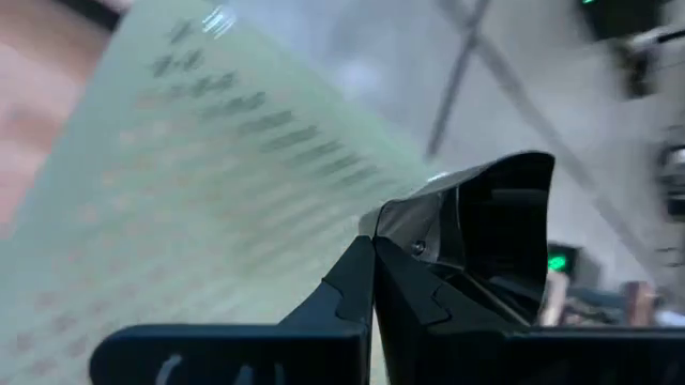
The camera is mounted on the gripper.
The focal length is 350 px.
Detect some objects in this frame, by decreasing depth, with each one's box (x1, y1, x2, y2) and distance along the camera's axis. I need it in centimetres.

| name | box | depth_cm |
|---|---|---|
| black electronic device | [548, 242, 580, 281] | 195.2 |
| pale green printed sheet | [0, 0, 433, 356] | 14.9 |

